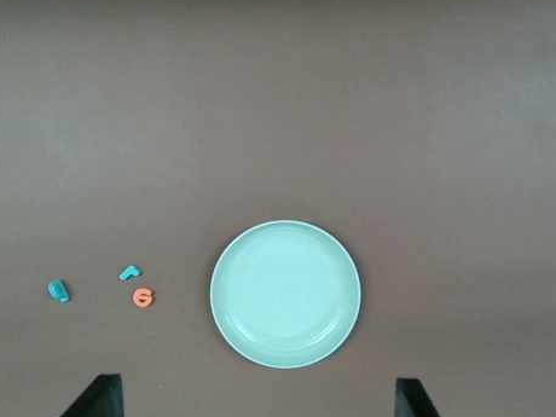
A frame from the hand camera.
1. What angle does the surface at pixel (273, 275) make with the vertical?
88°.
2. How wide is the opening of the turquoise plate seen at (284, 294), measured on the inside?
19 cm.
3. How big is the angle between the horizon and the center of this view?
87°.
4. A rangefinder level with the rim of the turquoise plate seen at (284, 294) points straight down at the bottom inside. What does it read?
2 cm.
